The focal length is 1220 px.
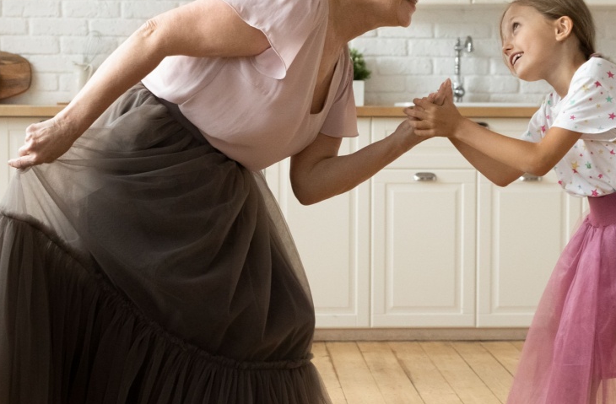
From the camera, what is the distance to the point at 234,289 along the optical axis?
225 cm

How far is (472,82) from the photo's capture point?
5256 millimetres

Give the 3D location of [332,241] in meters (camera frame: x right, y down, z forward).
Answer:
(0.10, 0.15, 4.71)

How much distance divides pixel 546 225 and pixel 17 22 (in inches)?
92.6

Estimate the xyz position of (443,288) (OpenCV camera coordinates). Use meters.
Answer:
(0.53, 0.34, 4.73)

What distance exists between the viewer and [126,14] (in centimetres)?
521

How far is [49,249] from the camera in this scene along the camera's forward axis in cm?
222

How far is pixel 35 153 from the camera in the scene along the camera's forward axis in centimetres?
215

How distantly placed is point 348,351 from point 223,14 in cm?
264

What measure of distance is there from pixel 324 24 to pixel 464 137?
362mm

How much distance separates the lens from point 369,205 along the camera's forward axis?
470cm

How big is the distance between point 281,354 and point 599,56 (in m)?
0.85

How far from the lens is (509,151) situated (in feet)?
7.50

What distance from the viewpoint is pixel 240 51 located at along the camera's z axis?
2149mm

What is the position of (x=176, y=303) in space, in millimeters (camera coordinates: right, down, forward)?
(-235, 182, 2227)

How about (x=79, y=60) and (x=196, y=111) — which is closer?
(x=196, y=111)

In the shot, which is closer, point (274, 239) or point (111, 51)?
point (274, 239)

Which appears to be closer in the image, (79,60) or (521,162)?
(521,162)

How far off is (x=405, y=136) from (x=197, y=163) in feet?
1.38

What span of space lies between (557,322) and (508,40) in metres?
0.58

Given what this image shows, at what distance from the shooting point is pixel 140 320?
2243 millimetres
